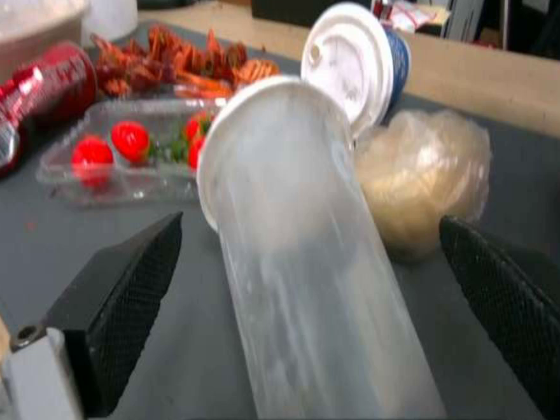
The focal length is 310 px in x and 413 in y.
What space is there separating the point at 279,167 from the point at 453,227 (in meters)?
0.068

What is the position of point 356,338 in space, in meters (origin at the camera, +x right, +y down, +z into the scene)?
(0.024, 0.030, 0.095)

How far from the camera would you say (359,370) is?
9.1 cm

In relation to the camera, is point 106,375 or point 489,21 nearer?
point 106,375

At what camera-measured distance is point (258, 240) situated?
0.398ft

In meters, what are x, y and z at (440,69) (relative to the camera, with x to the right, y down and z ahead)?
(0.234, -0.153, 0.443)

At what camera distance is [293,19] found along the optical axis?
60.3 cm

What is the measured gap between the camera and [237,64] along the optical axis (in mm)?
398

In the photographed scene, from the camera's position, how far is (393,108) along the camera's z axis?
34.9cm

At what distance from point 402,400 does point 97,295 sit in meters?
0.085

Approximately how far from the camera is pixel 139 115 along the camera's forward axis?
11.62 inches

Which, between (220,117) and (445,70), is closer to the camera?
(220,117)

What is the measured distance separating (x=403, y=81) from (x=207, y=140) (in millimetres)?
255

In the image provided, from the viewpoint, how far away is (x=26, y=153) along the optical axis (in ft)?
0.968

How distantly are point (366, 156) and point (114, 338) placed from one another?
6.44 inches

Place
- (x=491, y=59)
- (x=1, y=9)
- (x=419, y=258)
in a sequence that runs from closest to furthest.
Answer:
1. (x=419, y=258)
2. (x=1, y=9)
3. (x=491, y=59)

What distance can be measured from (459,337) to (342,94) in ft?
0.568

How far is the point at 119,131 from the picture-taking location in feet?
0.870

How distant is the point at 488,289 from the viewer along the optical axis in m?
0.092

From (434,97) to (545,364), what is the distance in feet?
1.174

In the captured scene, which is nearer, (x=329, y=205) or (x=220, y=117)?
(x=329, y=205)

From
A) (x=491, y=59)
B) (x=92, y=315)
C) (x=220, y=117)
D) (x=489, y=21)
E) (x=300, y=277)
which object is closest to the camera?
(x=92, y=315)

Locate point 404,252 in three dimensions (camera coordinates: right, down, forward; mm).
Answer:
(81, 21, 199)
